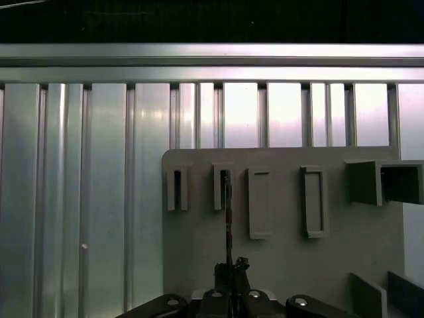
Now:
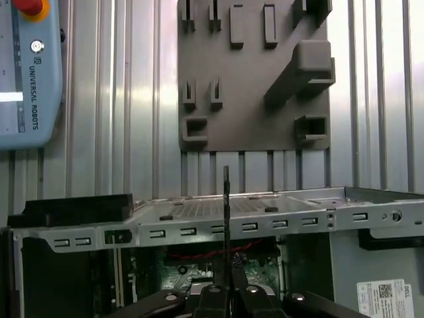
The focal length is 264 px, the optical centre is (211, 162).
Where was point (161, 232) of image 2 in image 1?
out of view
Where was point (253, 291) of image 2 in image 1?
on the gripper
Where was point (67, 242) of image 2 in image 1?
out of view
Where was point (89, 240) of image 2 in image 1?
out of view
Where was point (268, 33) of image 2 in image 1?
[310, 221]
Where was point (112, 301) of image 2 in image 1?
out of view
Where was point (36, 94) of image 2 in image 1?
out of view
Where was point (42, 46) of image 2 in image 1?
out of view
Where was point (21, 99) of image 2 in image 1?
out of view
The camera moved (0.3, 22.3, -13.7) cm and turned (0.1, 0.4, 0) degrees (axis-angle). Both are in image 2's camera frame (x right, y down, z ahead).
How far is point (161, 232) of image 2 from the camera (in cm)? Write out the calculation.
In image 1: out of view, so can't triangulate
Depth by eye ≈ 18.8 cm
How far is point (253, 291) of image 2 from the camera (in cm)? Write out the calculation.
In image 1: it moves with the camera, so can't triangulate
Depth by eye ≈ 11.3 cm
